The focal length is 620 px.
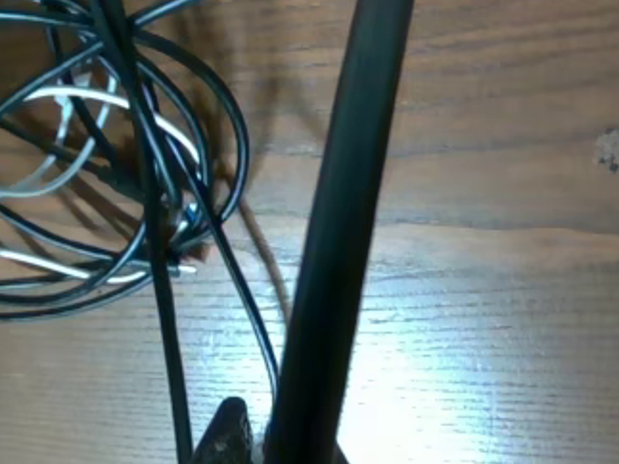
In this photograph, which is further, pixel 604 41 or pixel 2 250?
pixel 2 250

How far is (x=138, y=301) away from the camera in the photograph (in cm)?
27.8

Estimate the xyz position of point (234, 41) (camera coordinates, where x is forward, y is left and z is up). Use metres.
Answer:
(0.238, 0.029, 0.074)

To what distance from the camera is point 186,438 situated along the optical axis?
28.5cm

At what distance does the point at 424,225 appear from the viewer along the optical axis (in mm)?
243

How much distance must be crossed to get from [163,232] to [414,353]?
0.113 metres

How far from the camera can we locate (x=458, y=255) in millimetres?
243

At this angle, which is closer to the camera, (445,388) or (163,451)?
(445,388)

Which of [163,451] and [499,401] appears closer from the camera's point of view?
[499,401]

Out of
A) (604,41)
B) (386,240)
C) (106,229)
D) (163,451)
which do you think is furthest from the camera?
(163,451)

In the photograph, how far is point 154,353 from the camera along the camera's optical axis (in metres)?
0.283

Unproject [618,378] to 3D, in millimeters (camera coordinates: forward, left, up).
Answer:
(244, -114, -55)

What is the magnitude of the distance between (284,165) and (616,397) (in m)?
0.153

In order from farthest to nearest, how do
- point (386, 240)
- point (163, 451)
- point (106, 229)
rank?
1. point (163, 451)
2. point (106, 229)
3. point (386, 240)

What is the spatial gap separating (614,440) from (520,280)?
0.073 meters

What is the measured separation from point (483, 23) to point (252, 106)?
89 millimetres

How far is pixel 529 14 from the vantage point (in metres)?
0.217

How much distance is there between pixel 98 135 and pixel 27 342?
0.118 m

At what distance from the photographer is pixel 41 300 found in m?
0.281

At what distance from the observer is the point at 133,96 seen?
22.1cm

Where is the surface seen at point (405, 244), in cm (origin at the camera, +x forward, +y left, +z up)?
(24.6, -3.6, -0.5)

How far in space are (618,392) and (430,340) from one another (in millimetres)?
70

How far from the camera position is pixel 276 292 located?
0.262 meters
